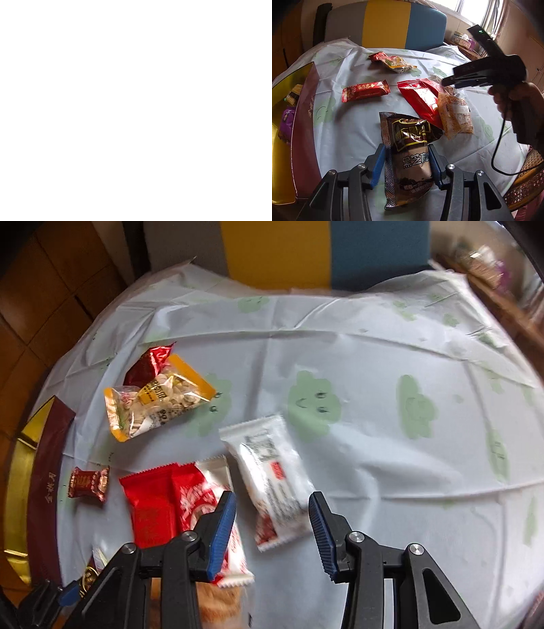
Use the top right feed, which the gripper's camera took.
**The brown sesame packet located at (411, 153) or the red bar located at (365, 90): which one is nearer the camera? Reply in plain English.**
The brown sesame packet is closest.

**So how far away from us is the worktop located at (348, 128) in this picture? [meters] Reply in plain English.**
I'd estimate 0.13 m.

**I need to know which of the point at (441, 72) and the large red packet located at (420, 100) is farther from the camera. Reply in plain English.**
The point at (441, 72) is more distant.

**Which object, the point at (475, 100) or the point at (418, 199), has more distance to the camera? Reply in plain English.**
The point at (475, 100), it's more distant.

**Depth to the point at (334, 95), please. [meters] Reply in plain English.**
About 0.16 m.

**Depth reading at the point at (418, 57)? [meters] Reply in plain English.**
Roughly 0.32 m from the viewpoint.

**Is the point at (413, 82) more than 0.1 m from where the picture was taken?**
Yep.

